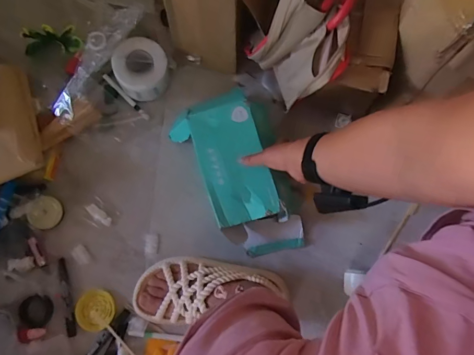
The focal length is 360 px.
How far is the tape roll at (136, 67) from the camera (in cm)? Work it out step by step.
Endpoints: (139, 36), (139, 101)
Real size ≈ 12.1 cm
Apparent size = 101 − 36 = 65 px
Distance from the camera = focal length × real size ÷ apparent size = 360 × 12.1 ÷ 65 = 67.0 cm
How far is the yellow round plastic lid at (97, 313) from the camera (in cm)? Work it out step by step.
Endpoints: (95, 288), (95, 332)
Real size ≈ 7.5 cm
Apparent size = 332 − 288 = 44 px
Distance from the camera = focal length × real size ÷ apparent size = 360 × 7.5 ÷ 44 = 61.4 cm
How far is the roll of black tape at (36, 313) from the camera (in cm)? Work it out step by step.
Endpoints: (18, 311), (53, 311)
Real size ≈ 5.9 cm
Apparent size = 53 − 18 = 35 px
Distance from the camera = focal length × real size ÷ apparent size = 360 × 5.9 ÷ 35 = 60.7 cm
